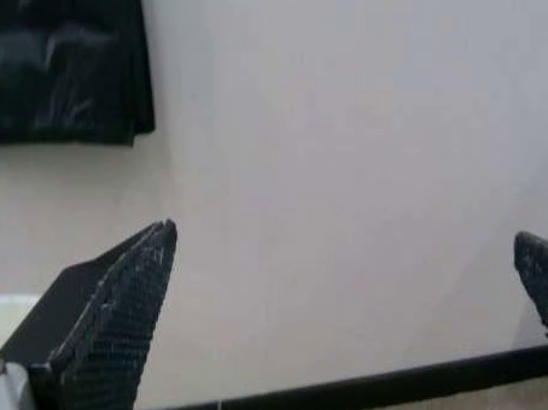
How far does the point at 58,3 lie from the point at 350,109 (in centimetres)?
41.3

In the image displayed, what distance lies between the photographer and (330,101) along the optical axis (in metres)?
0.61

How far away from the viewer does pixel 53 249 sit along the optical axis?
2.016 ft

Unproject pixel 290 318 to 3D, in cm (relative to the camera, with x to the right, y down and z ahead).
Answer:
(2.9, 14.8, 66.9)

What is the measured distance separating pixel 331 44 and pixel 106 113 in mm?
328

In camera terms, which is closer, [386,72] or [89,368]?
[89,368]

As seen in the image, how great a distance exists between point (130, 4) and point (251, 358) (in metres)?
0.45

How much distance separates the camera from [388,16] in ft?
1.96

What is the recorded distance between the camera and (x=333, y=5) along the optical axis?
0.59m

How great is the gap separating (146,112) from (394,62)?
1.225 feet

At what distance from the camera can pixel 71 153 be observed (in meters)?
0.59

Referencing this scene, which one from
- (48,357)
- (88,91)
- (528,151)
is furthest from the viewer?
(528,151)

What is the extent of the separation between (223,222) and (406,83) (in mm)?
333

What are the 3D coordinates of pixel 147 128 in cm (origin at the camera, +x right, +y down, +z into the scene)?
(-17.3, -7.9, 55.3)

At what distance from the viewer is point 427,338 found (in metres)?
0.70

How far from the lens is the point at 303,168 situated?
2.054ft

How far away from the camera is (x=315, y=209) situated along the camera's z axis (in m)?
0.64

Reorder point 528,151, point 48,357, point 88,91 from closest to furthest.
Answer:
point 48,357, point 88,91, point 528,151

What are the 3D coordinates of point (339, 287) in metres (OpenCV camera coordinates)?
(0.114, 0.107, 0.666)

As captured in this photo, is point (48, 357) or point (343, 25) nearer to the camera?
point (48, 357)

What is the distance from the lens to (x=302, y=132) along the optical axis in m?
0.62

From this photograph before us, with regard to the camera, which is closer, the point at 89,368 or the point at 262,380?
the point at 89,368

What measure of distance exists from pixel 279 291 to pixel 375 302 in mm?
172
